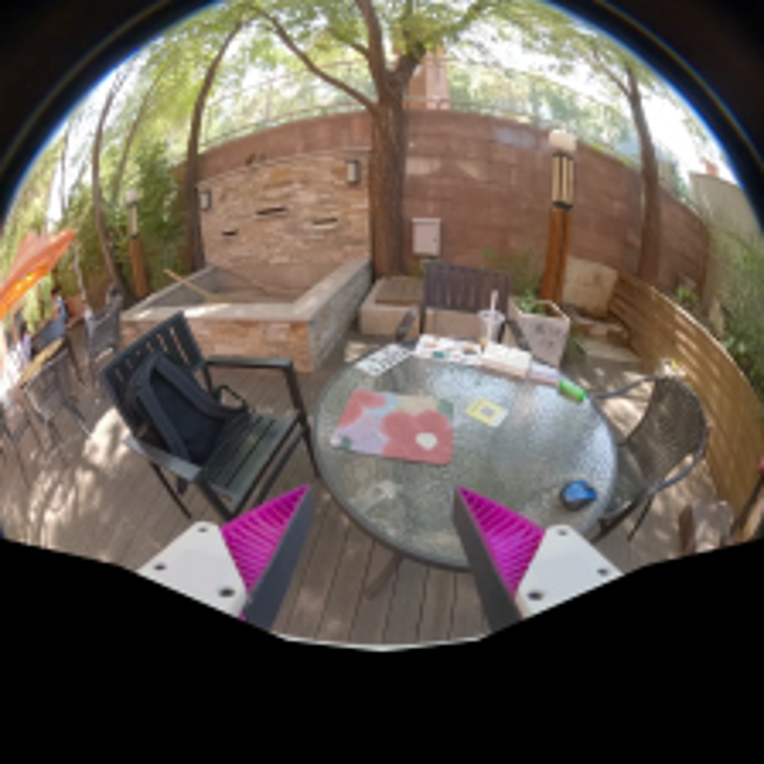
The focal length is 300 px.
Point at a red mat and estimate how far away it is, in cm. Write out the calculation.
Location: (397, 431)
Edges: (337, 420), (453, 433)
Size in pixels = √((453 − 337)² + (433 − 420)²) = 117 px
True size ≈ 26.6 cm
Depth = focal length × true size ÷ size in pixels = 300 × 26.6 ÷ 117 = 68.2 cm
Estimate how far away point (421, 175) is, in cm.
286.5
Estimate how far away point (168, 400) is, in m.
0.862
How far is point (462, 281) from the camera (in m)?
1.498
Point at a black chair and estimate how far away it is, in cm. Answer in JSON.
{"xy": [247, 458], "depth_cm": 97.4}
